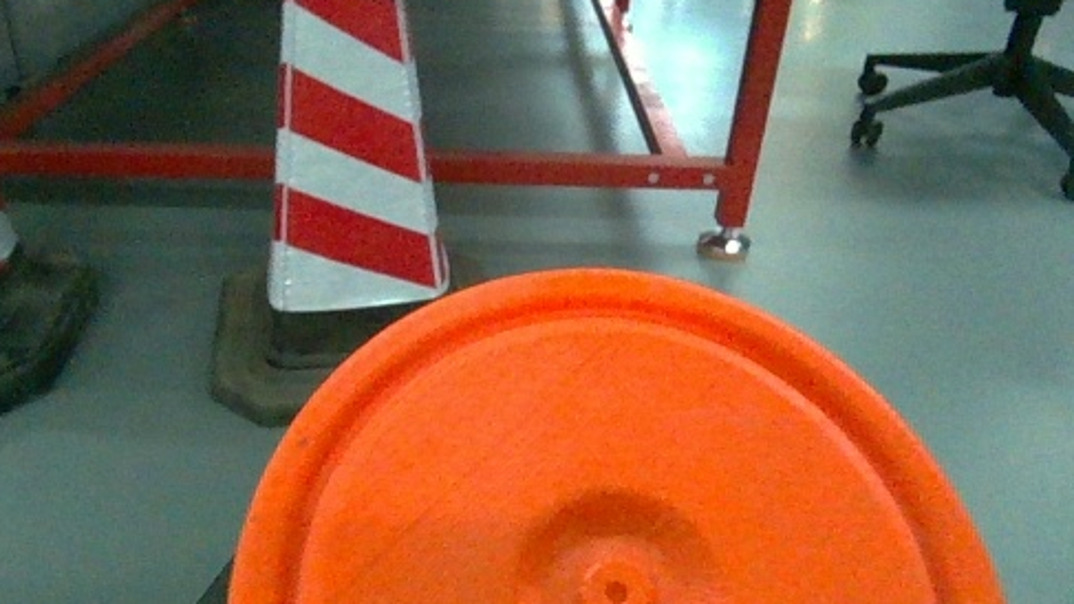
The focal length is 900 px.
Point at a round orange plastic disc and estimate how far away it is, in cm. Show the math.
Position in the image: (598, 552)
Opposite edges: (241, 544), (980, 544)
Apparent size = 980 - 241 = 739 px
Physical size: about 5.3 cm
Depth = focal length * physical size / apparent size = 900 * 5.3 / 739 = 6.5 cm
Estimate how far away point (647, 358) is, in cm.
6.4
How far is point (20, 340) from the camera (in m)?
1.050
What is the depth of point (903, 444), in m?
0.064
